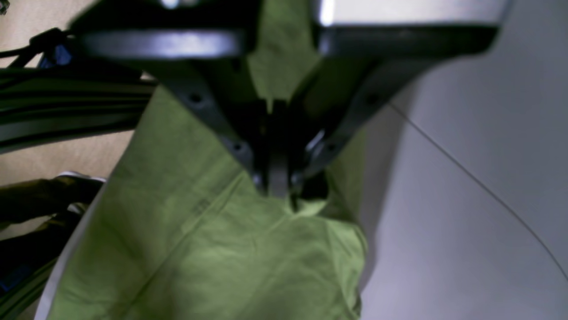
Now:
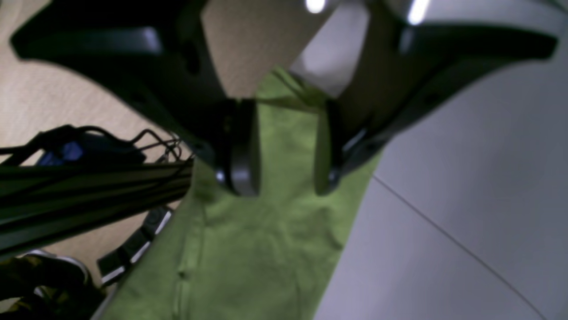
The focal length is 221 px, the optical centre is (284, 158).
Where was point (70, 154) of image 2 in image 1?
[61, 59]
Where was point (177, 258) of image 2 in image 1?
[161, 146]
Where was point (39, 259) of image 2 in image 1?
[72, 179]
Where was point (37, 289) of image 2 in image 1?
[71, 205]
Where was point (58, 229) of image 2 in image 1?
[57, 123]
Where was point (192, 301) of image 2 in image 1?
[181, 182]
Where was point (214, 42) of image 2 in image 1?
out of view
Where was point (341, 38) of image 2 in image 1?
out of view
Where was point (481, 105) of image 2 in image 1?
out of view
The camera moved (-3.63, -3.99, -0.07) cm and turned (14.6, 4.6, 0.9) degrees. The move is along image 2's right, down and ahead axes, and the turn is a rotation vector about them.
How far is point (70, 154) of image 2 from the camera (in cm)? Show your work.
Same point in image 1: (61, 59)
Lens distortion: too large to triangulate
Depth: about 26.6 cm
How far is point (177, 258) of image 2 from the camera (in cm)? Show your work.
Same point in image 1: (161, 146)
Lens distortion: too large to triangulate
Depth: about 19.2 cm
